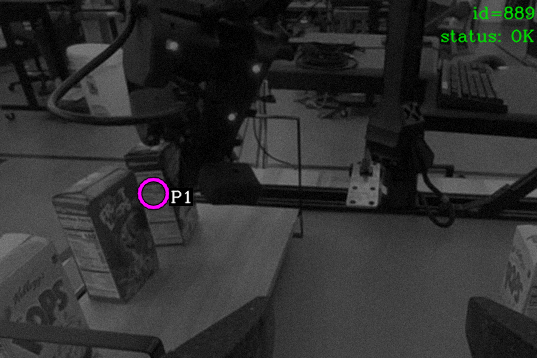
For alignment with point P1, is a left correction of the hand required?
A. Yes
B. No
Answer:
A
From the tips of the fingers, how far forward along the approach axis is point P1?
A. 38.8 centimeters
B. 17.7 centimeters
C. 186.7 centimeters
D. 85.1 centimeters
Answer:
A
